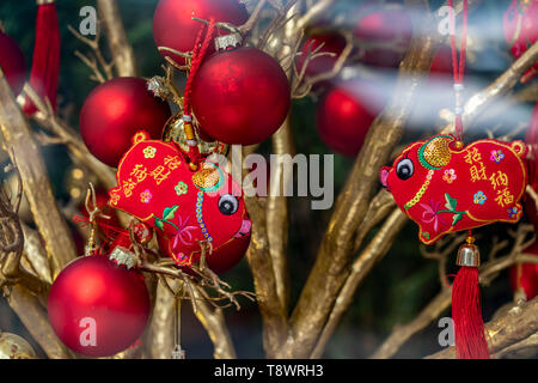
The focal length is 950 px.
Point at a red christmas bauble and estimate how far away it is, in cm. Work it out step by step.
Pixel: (98, 306)
Edges: (50, 289), (145, 324)
Apparent size = √((145 − 50)² + (324 − 289)²) = 101 px
True size ≈ 5.9 cm
Depth = focal length × true size / apparent size = 950 × 5.9 / 101 = 55.5 cm
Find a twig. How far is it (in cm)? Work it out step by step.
Pixel: (360, 274)
Edges: (311, 357), (399, 210)
Apparent size = √((399 − 311)² + (357 − 210)²) = 171 px
True size ≈ 12.7 cm
Depth = focal length × true size / apparent size = 950 × 12.7 / 171 = 70.6 cm
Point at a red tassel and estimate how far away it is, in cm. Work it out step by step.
Pixel: (469, 315)
Edges: (464, 266), (472, 358)
Apparent size = √((472 − 464)² + (358 − 266)²) = 92 px
True size ≈ 5.5 cm
Depth = focal length × true size / apparent size = 950 × 5.5 / 92 = 56.8 cm
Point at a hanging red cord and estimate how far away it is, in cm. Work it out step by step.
Pixel: (189, 91)
Edges: (190, 168), (211, 19)
Apparent size = √((211 − 190)² + (168 − 19)²) = 150 px
True size ≈ 8.2 cm
Depth = focal length × true size / apparent size = 950 × 8.2 / 150 = 51.9 cm
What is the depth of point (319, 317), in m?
0.70
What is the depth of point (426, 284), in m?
0.80
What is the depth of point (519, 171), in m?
0.55
